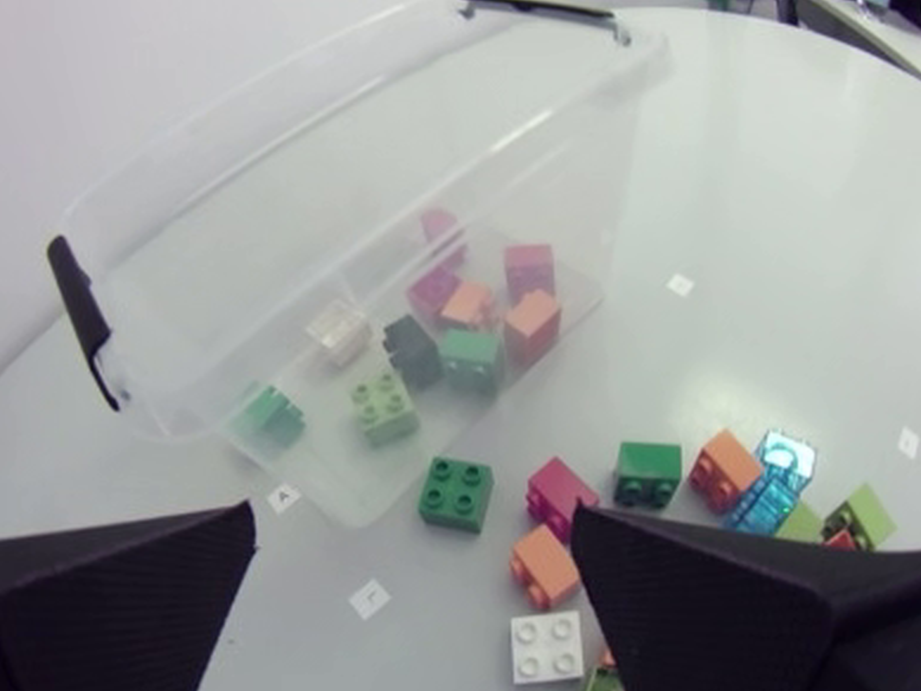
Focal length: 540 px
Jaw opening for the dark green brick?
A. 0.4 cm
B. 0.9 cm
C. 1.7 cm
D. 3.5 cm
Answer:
D. 3.5 cm
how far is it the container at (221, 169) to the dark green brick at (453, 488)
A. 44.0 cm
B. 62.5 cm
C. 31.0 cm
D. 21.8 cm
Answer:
D. 21.8 cm
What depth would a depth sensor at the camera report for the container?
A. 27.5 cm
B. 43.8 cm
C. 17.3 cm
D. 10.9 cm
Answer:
A. 27.5 cm
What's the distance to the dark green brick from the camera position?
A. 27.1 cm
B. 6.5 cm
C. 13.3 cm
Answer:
A. 27.1 cm
